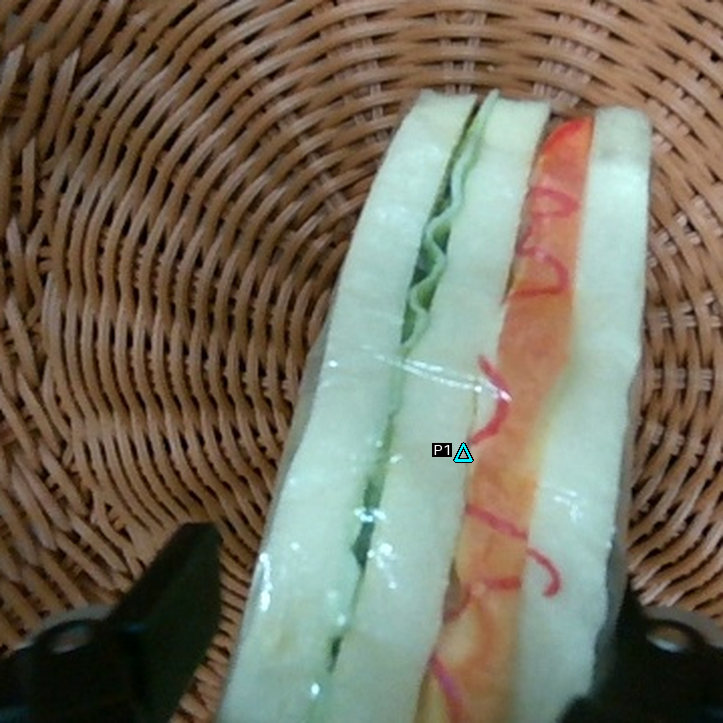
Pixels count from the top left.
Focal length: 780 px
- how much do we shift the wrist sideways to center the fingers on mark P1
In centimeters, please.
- Right by 1.3 centimetres.
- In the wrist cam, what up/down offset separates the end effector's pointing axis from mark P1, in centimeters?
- Up by 3.7 centimetres.
